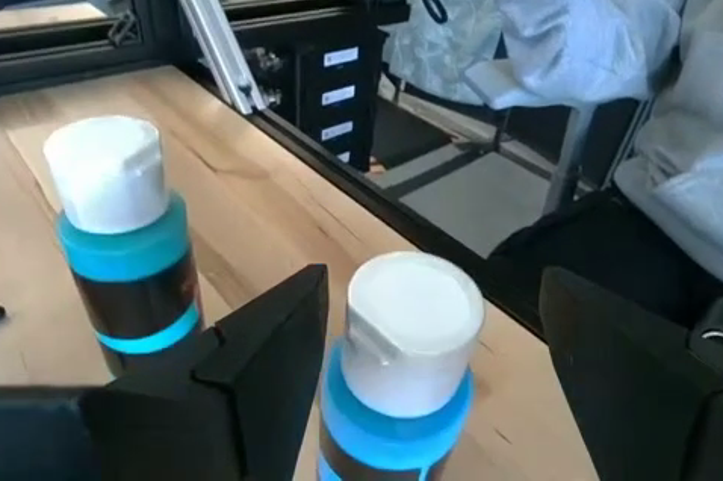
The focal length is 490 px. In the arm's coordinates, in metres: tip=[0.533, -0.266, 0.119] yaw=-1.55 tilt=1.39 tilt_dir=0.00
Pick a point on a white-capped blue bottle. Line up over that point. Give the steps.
White-capped blue bottle: pixel (121, 224)
Spot straight below the gripper: (440, 297)
Gap right in the image ≈ -0.083 m
Gap up in the image ≈ 0.024 m
Image right, in the arm's axes = (cos(yaw), sin(yaw)) = (cos(-1.55), sin(-1.55)) = (0.021, -1.000)
Image up, in the arm's axes = (-sin(yaw), cos(yaw)) = (1.000, 0.021)
Move = gap right × image right + gap up × image up = -0.083 × (0.021, -1.000) + 0.024 × (1.000, 0.021) = (0.022, 0.084) m
New position = tip + move = (0.533, -0.266) + (0.022, 0.084) = (0.555, -0.182) m
Length of the move = √(0.022² + 0.084²) = 0.087 m
Lined up before the move (within 0.02 m)? 0.087 ≥ 0.02, so no
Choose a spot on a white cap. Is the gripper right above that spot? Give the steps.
White cap: pixel (105, 150)
Spot straight below the gripper: (440, 297)
Gap right in the image ≈ -0.084 m
Gap up in the image ≈ 0.030 m
Image right, in the arm's axes = (cos(yaw), sin(yaw)) = (cos(-1.55), sin(-1.55)) = (0.021, -1.000)
Image up, in the arm's axes = (-sin(yaw), cos(yaw)) = (1.000, 0.021)
Move = gap right × image right + gap up × image up = -0.084 × (0.021, -1.000) + 0.030 × (1.000, 0.021) = (0.028, 0.085) m
New position = tip + move = (0.533, -0.266) + (0.028, 0.085) = (0.561, -0.181) m
Length of the move = √(0.028² + 0.085²) = 0.089 m
Lined up (within 0.02 m)? 0.089 ≥ 0.02, so no
